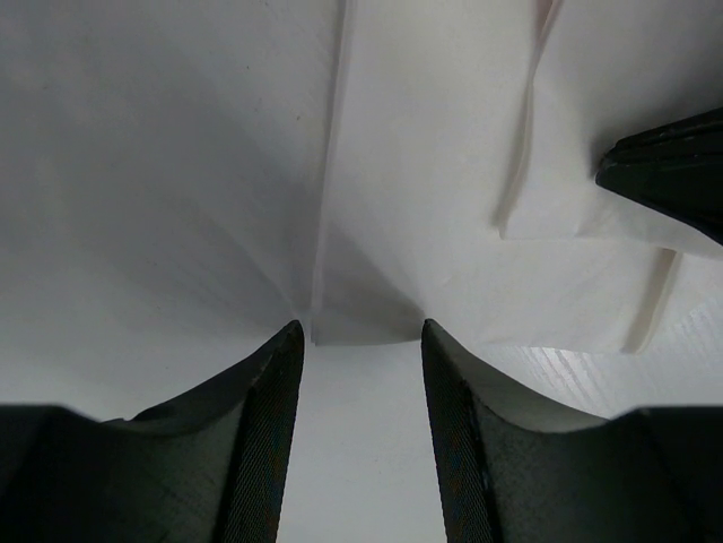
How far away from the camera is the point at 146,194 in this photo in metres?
0.126

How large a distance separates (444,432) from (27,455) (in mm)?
88

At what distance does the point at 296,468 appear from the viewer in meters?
0.202

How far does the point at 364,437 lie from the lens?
0.195 metres

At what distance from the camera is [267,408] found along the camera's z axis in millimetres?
97

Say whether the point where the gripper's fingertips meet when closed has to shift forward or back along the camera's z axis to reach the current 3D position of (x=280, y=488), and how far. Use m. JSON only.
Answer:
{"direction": "back", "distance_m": 0.037}

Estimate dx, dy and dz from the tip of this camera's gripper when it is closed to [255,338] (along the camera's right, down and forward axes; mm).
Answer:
(-37, 5, 9)

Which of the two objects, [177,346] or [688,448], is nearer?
[688,448]

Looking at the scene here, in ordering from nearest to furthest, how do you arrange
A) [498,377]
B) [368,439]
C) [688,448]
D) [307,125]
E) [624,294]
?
[688,448], [498,377], [307,125], [624,294], [368,439]

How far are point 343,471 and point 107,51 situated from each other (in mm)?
186

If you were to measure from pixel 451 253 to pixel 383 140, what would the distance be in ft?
0.148

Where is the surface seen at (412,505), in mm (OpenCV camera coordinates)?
(25, 120, 230)

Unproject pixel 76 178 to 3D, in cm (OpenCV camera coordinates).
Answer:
(-8.0, -2.7, 12.1)

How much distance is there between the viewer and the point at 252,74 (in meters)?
0.112

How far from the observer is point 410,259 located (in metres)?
0.147

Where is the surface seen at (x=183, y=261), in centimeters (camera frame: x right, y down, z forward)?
(-5.7, -0.4, 13.9)

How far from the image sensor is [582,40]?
11.6 centimetres

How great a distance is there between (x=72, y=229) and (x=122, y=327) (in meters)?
0.038

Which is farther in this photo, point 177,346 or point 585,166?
point 177,346

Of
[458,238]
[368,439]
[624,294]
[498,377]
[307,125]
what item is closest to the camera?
[498,377]

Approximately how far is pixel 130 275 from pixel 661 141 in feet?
0.530

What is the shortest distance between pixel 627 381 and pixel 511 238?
102 mm

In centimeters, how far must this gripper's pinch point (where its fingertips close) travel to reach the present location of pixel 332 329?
1.5

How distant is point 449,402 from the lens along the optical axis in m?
0.100

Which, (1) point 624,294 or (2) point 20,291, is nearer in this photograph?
(2) point 20,291

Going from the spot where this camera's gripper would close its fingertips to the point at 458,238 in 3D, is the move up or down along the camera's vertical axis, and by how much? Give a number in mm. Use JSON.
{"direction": "up", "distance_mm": 30}

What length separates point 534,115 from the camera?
0.412 ft
